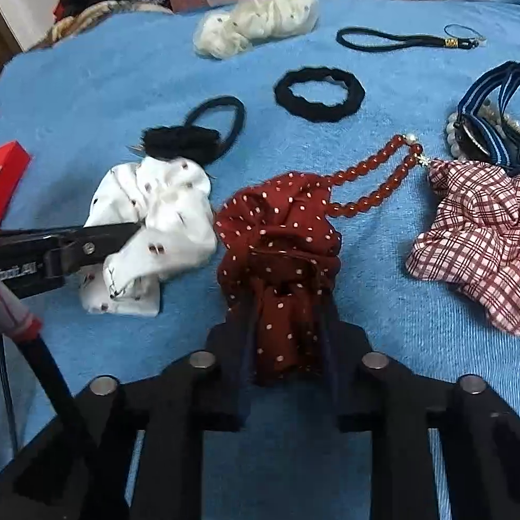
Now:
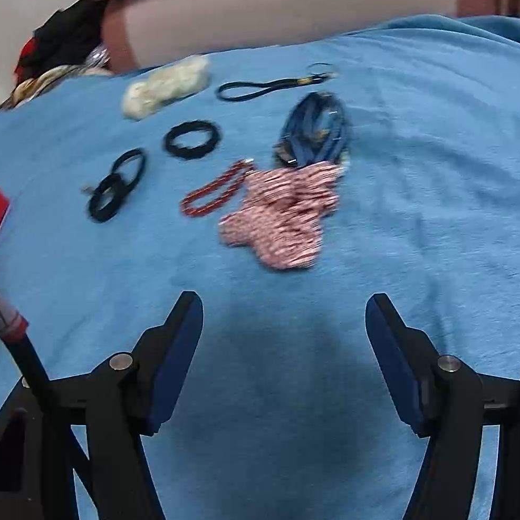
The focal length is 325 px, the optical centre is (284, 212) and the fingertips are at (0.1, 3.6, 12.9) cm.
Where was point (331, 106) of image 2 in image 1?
out of view
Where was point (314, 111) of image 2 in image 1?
[509, 86]
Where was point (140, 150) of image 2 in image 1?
[231, 99]
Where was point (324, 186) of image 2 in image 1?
out of view
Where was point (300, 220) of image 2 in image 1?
out of view
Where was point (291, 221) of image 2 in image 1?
out of view
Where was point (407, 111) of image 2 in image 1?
out of view
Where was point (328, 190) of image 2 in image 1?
out of view
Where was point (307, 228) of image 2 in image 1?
out of view
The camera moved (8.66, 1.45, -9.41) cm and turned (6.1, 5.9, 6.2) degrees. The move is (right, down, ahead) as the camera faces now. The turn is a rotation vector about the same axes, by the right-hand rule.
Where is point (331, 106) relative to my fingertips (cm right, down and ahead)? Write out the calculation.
Match in image 1: out of view, so can't triangulate
Depth ~ 24.5 cm
Right of the camera ~ 3.7 cm
Down from the camera ~ -8.4 cm
From the fingertips = (right, down, depth) - fingertips = (3.7, -8.4, 24.5) - (0.1, 3.6, 12.9) = (3.6, -12.0, 11.6) cm
Between the fingers? no
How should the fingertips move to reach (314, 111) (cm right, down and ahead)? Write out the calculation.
Match in image 1: (509, 86)
Lens distortion: too large to triangulate
Depth ~ 26.5 cm
Right of the camera ~ 2.5 cm
Down from the camera ~ -8.6 cm
From the fingertips = (right, down, depth) - fingertips = (2.5, -8.6, 26.5) - (0.1, 3.6, 12.9) = (2.4, -12.2, 13.6) cm
Between the fingers? no
